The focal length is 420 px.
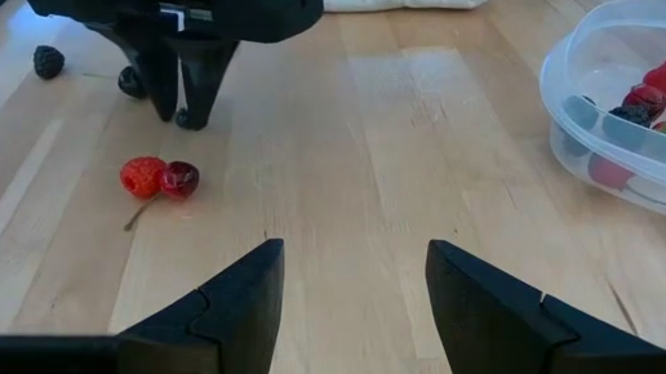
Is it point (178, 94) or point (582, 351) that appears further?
point (178, 94)

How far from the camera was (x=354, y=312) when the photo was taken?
193 millimetres

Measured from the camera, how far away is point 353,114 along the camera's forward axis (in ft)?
0.979

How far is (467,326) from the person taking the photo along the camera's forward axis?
0.083 m

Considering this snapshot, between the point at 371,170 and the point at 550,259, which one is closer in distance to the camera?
the point at 550,259

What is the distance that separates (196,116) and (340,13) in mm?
206

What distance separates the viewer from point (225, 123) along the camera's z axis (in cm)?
29.5

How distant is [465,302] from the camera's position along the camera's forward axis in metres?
0.084

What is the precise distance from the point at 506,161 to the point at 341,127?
0.108m

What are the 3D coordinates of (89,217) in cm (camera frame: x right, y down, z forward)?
(-14.1, 1.8, 23.7)

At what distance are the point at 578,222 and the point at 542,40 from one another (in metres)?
0.207

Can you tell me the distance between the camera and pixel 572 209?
0.233 metres

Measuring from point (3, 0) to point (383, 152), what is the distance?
491 mm

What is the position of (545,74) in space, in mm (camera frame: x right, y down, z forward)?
(127, -68, 253)

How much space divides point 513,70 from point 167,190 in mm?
273

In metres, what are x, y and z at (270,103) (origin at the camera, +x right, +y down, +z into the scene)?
(-0.047, -0.062, 0.310)

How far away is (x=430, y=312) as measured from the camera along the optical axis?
7.60 inches

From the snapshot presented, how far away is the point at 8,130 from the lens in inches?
11.61

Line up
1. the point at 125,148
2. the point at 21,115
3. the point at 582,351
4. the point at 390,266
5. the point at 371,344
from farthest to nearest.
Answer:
1. the point at 21,115
2. the point at 125,148
3. the point at 390,266
4. the point at 371,344
5. the point at 582,351

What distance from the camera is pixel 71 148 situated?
0.279 m

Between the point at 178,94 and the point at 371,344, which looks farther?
the point at 178,94

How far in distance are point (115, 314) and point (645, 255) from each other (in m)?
0.262

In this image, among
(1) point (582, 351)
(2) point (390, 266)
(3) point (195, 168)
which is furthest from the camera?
(3) point (195, 168)
